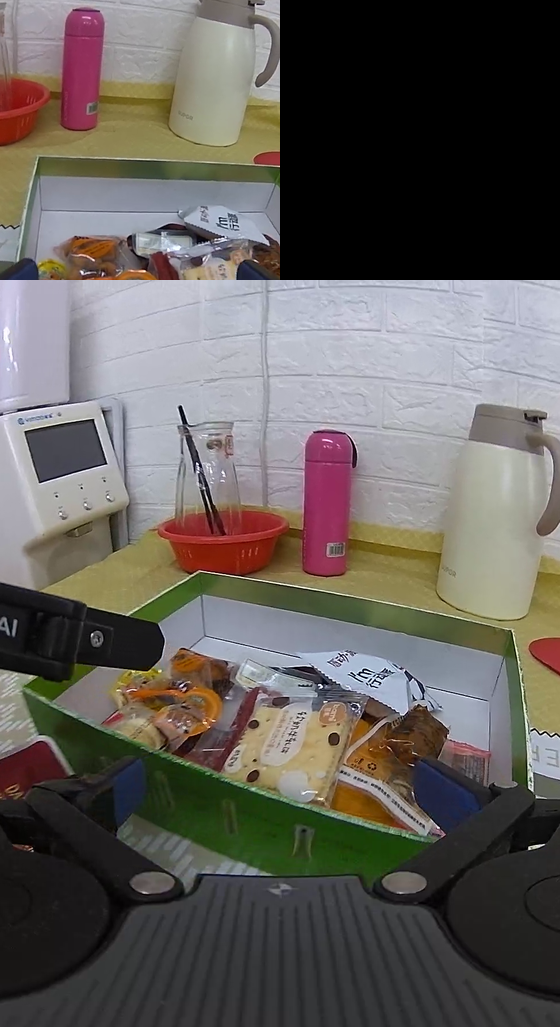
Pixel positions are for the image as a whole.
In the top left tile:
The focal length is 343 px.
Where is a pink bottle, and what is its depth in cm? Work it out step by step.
Position in the image: (82, 68)
Edge pixels: (61, 67), (101, 70)
Span in the image = sqrt((101 - 61)^2 + (70 - 67)^2) = 40 px
Real span ≈ 6.4 cm
Depth = focal length * real span / span in the image = 343 * 6.4 / 40 = 54.9 cm
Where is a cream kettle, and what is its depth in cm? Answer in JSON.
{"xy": [220, 73], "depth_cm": 51.4}
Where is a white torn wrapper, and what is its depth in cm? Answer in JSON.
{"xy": [217, 222], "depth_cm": 30.7}
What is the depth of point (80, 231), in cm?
34.4
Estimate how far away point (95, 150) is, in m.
0.505
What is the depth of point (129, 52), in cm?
58.8
